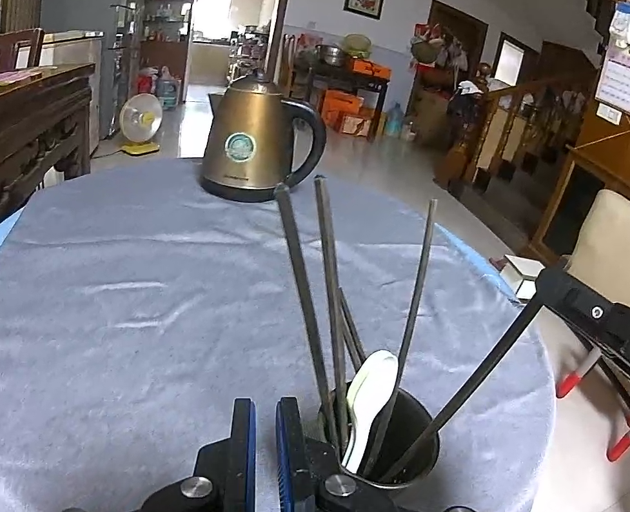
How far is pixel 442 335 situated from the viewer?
19.27 inches

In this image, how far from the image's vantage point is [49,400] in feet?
0.877

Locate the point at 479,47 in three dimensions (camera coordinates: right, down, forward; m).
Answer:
(2.389, -2.976, 4.697)

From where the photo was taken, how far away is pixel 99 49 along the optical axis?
2.096 meters

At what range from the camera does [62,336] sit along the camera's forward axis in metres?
0.332

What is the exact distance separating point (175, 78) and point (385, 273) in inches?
170.06

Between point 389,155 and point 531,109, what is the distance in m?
1.551

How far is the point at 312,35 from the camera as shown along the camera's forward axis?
14.017ft

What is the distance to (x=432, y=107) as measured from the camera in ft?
15.433

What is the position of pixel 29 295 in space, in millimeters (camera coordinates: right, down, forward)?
(-322, 36, 364)

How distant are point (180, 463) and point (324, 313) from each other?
25.3cm

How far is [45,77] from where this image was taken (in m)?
0.593

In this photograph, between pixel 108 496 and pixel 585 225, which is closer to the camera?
pixel 108 496

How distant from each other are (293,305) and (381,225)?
328mm

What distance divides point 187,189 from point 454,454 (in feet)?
1.947

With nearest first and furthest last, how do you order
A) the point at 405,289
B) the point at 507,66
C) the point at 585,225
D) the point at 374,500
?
the point at 374,500
the point at 405,289
the point at 585,225
the point at 507,66

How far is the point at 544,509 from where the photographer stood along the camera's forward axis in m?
0.902

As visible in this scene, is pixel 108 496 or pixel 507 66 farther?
pixel 507 66

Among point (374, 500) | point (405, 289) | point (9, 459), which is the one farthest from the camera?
point (405, 289)

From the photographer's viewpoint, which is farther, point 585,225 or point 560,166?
point 560,166

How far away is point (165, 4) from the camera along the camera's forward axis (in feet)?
12.015

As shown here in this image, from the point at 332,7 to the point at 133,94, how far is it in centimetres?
257.0

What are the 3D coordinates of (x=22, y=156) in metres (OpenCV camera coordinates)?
(-0.514, -0.202, 0.558)
